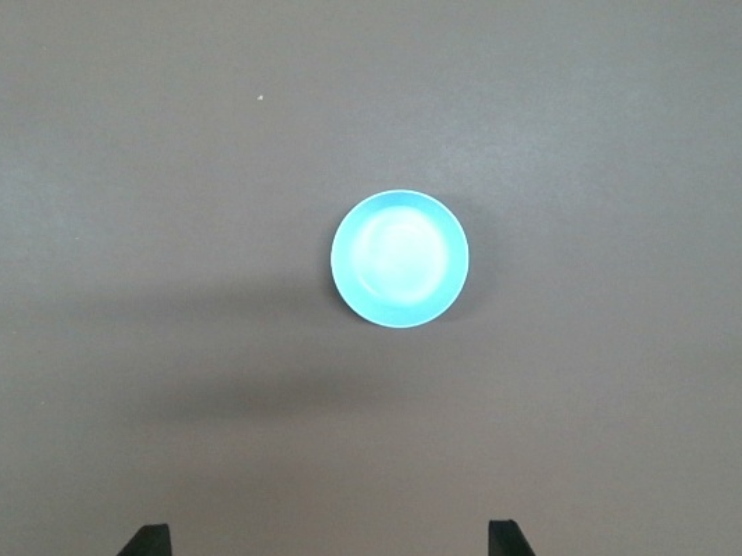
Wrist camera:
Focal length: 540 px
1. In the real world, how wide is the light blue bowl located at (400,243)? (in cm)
12.1
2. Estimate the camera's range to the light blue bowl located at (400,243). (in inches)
19.7
